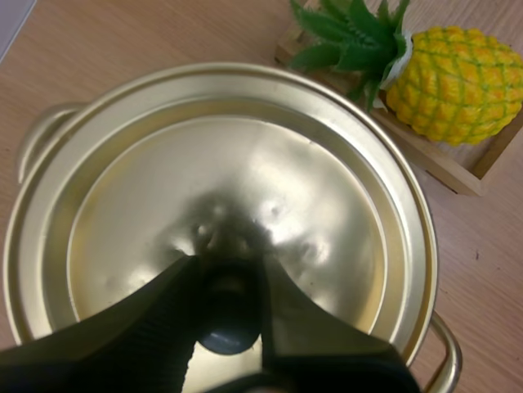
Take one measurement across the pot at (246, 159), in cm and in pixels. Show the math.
Real size ≈ 16.8 cm
Edge pixels: (20, 190), (435, 239)
Apparent size = sqrt((435 - 20)^2 + (239 - 190)^2) = 418 px
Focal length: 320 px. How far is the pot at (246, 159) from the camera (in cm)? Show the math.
Depth = focal length * real size / apparent size = 320 * 16.8 / 418 = 12.9 cm
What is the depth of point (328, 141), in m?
0.132
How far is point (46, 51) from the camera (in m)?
0.208
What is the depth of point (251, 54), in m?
0.212
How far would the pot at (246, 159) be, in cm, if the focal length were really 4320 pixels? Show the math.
Depth = focal length * real size / apparent size = 4320 * 16.8 / 418 = 173.6 cm
